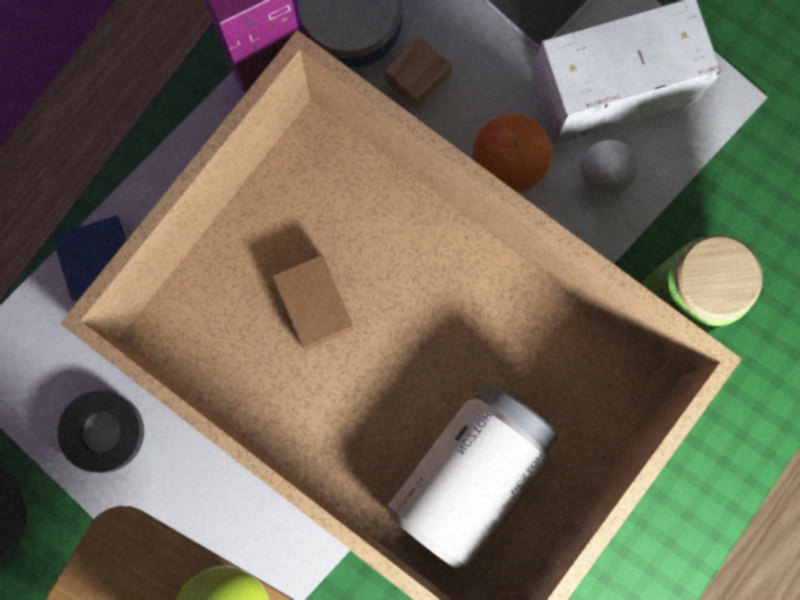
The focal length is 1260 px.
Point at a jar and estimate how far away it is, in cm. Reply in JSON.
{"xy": [709, 281], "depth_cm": 84.7}
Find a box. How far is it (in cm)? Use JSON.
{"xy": [624, 70], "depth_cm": 92.5}
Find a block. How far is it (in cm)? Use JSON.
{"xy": [417, 72], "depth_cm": 97.5}
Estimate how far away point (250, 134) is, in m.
0.913
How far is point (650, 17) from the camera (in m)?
0.930
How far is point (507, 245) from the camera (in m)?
0.977
